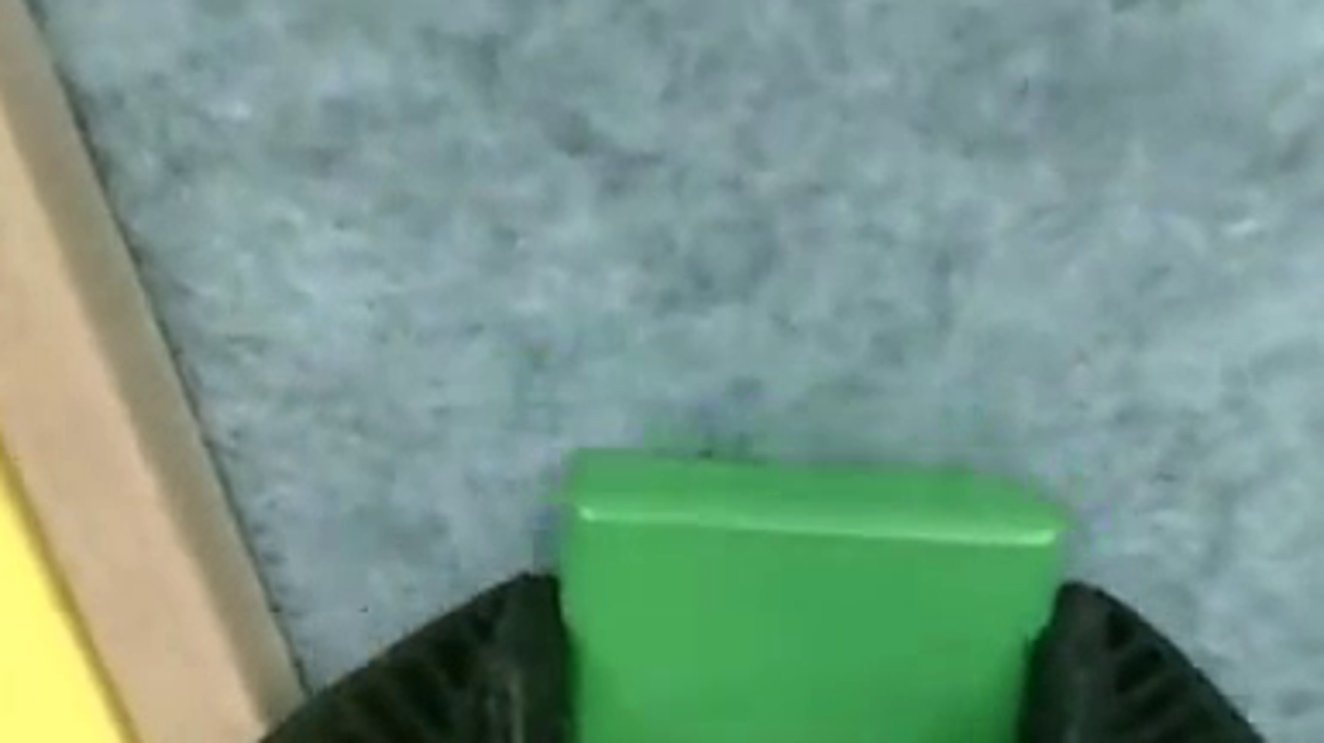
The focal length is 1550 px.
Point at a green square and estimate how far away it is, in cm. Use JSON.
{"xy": [799, 644], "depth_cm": 11.1}
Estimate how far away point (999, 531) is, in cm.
10.8
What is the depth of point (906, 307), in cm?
11.1
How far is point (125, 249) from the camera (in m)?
0.107
